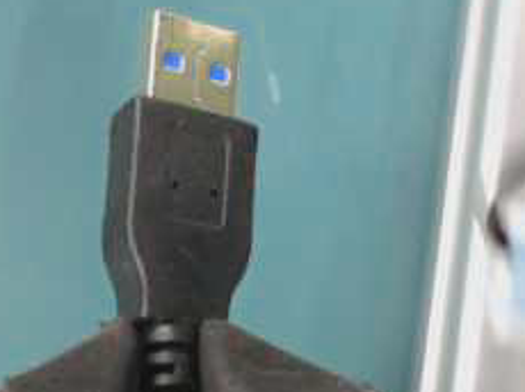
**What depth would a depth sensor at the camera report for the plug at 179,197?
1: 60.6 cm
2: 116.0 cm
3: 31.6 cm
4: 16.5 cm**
4

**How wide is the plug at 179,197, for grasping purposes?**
1.6 cm

